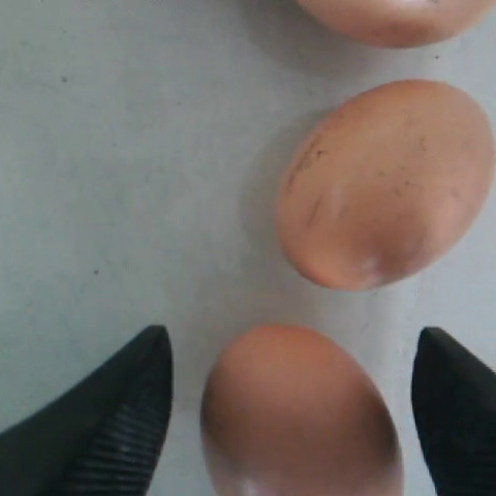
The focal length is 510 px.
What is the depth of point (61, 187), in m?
0.127
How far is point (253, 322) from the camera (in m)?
0.142
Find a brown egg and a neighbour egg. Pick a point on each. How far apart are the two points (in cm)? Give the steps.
Brown egg: at (296, 414), depth ≈ 10.1 cm
Neighbour egg: at (389, 186), depth ≈ 10.5 cm
Gap across the image ≈ 4.9 cm
Depth gap = 10.5 − 10.1 = 0.4 cm
Straight-line distance = √(gap across the image² + depth gap²) = √(4.9² + 0.4²) = 4.9 cm
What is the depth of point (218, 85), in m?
0.136
